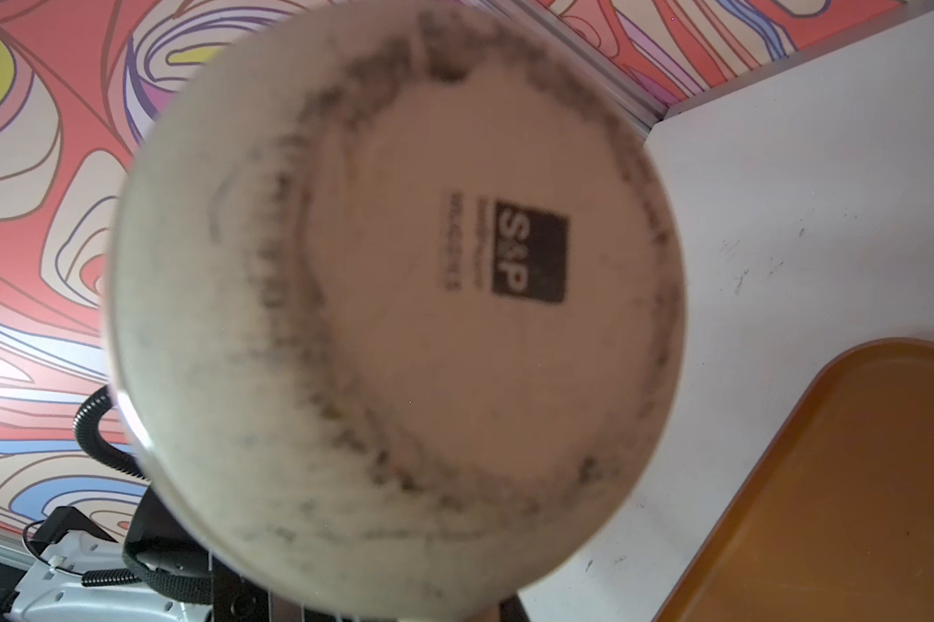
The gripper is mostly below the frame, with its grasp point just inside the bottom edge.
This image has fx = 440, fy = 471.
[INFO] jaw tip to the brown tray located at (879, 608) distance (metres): 0.238
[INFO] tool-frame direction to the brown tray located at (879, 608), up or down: down
